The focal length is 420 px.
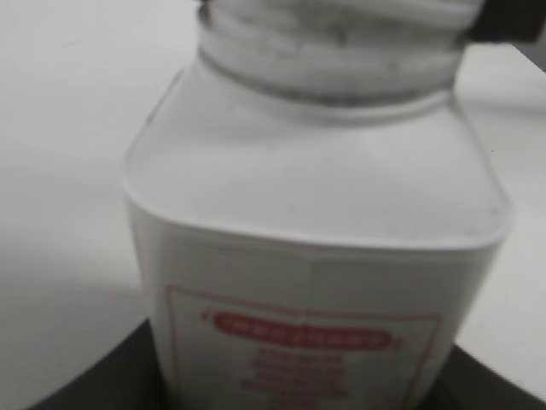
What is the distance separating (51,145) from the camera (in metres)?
0.214

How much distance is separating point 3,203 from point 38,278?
4.7cm

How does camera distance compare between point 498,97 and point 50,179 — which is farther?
point 498,97

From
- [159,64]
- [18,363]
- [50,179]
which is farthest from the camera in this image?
[159,64]

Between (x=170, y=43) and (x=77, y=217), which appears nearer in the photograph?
(x=77, y=217)

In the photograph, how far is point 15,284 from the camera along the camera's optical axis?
156 mm

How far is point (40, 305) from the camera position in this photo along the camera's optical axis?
0.498 feet

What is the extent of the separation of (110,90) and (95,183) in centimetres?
8.8

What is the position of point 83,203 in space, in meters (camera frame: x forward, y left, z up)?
(0.190, 0.087, -0.005)

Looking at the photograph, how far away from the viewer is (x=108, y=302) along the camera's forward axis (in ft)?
0.515

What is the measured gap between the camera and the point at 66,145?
217 mm

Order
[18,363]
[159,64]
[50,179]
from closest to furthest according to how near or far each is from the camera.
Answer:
[18,363] → [50,179] → [159,64]

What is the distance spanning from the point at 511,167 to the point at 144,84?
9.20 inches

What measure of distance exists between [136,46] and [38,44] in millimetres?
64

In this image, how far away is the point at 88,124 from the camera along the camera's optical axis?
23.3 cm

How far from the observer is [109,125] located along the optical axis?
236mm

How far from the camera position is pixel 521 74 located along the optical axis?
13.90 inches

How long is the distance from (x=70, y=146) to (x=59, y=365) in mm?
117

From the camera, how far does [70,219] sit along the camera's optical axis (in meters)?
0.182

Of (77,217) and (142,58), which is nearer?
(77,217)

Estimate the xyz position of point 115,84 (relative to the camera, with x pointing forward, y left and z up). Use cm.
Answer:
(27.0, 10.2, 7.0)

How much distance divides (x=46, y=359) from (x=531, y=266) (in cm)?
19.9

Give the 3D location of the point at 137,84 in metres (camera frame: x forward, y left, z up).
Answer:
(0.274, 0.090, 0.070)
